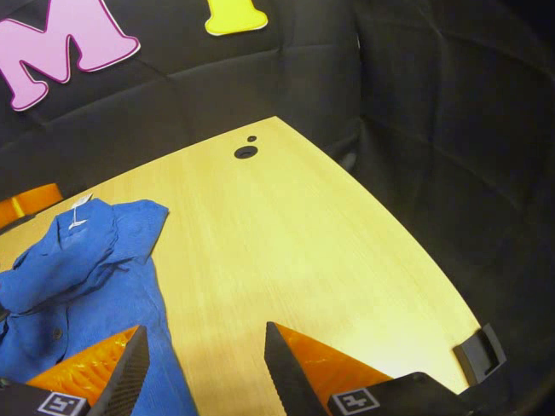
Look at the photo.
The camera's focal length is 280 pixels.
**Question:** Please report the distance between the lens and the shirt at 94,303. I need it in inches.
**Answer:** 12.9 inches.

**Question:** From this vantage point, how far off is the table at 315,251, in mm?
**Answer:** It's roughly 371 millimeters from the lens.

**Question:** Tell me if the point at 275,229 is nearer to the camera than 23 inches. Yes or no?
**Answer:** Yes.

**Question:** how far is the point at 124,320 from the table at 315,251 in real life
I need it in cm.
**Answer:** Around 28.5 centimeters, point to point.

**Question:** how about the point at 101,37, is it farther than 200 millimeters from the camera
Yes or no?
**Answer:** Yes.

